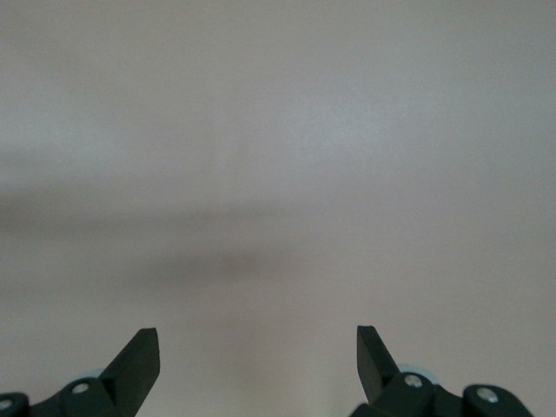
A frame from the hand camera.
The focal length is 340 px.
Measured from the camera, is the surface at <243, 239> farther than the surface at <129, 358>? (yes/no)
Yes.

Please estimate how far the surface at <243, 239> lies from the surface at <185, 150>. I need it in cm. Answer in a sentence.
The real-world distance between the surface at <243, 239> and the surface at <185, 150> is approximately 19.0 centimetres.

How far is the surface at <214, 87> from me, looking through this camera, in cm? Answer in a sentence.
The image puts the surface at <214, 87> at a depth of 57.8 centimetres.

What's the straight distance from the surface at <360, 131> over to the surface at <214, 87>, in cm? Answer in a sentence.
As the crow flies, the surface at <360, 131> to the surface at <214, 87> is 26.3 centimetres.

